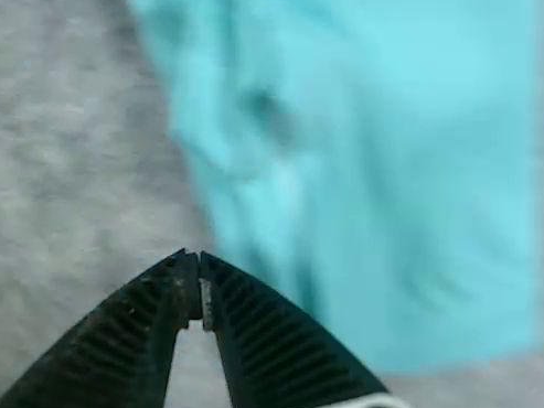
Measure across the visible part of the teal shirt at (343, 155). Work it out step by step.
True span ≈ 13.0 cm
Endpoints: (184, 155), (543, 155)
Span in the image = 543 - 184 = 359 px
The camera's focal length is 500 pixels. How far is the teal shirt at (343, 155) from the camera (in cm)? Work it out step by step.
Depth = focal length × true span / span in the image = 500 × 13.0 / 359 = 18.1 cm
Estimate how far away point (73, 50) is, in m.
0.145
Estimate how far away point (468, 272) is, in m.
0.197
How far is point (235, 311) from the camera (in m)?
0.107
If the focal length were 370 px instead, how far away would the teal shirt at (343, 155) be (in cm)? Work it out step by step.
Depth = focal length × true span / span in the image = 370 × 13.0 / 359 = 13.4 cm
